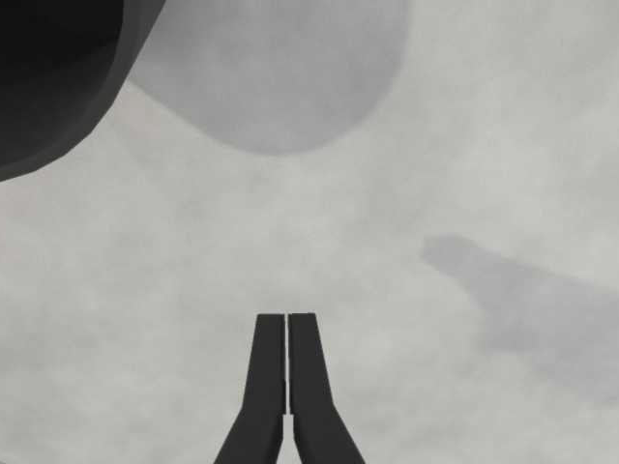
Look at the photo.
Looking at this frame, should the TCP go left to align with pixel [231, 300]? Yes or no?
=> yes
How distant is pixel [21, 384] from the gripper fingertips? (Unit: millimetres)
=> 232
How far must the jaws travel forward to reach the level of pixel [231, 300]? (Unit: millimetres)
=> 103
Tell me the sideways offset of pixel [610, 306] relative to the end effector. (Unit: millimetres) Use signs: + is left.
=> -187
